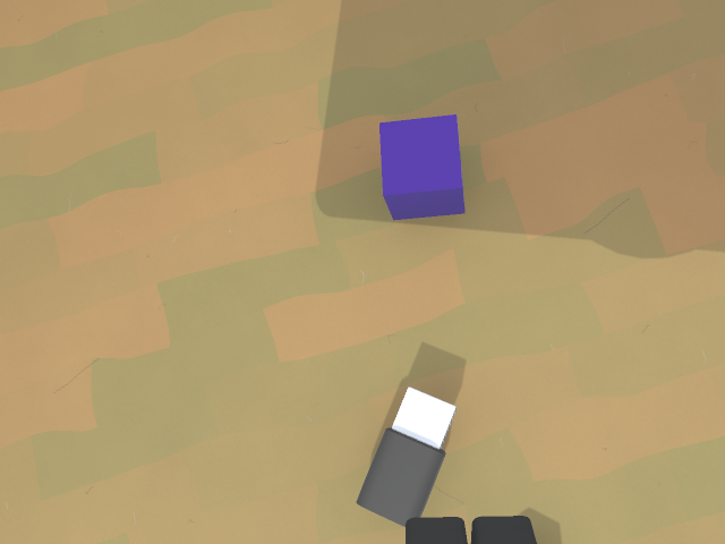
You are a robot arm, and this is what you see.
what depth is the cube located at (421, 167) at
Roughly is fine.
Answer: 20 cm
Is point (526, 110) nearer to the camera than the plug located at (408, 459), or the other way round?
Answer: the plug located at (408, 459)
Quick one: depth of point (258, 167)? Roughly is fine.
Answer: 24 cm
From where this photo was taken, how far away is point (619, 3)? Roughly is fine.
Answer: 23 cm
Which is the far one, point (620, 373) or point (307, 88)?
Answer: point (307, 88)
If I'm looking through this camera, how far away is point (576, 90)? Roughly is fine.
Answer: 23 cm
